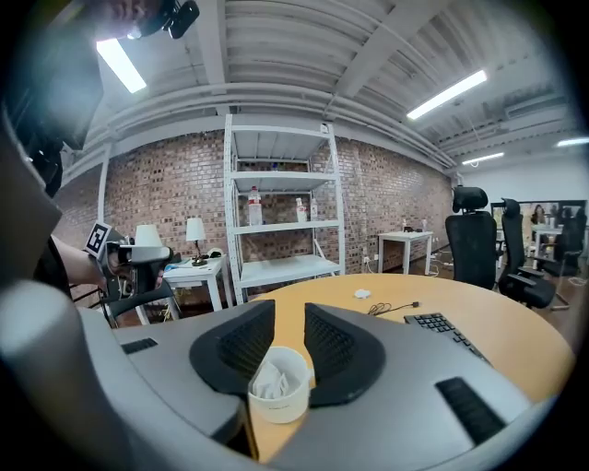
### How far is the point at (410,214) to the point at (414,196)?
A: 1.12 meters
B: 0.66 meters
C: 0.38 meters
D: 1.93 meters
C

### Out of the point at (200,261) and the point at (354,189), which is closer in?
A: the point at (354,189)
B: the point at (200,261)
B

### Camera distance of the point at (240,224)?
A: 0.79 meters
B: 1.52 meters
B

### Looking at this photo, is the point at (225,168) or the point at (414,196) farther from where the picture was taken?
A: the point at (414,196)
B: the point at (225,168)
A

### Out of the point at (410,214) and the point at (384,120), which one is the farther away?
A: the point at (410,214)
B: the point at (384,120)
A

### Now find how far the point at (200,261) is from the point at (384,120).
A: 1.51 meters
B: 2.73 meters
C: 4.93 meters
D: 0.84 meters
B

